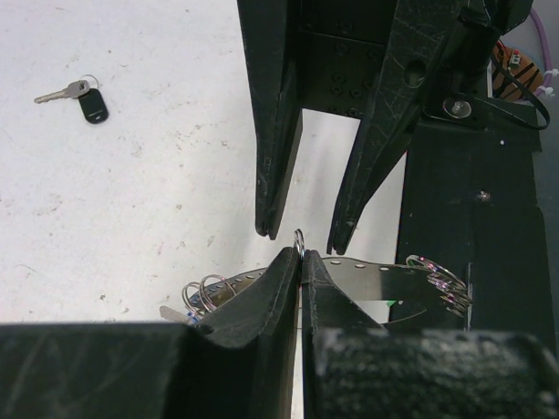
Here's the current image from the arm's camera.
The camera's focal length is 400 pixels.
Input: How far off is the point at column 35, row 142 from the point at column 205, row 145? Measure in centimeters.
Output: 16.0
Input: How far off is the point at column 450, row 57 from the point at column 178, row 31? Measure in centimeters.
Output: 31.0
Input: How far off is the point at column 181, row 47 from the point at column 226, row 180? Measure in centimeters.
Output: 18.9
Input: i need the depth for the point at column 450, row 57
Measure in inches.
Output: 15.8
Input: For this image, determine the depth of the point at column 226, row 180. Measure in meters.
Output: 0.370
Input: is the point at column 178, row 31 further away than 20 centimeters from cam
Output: yes
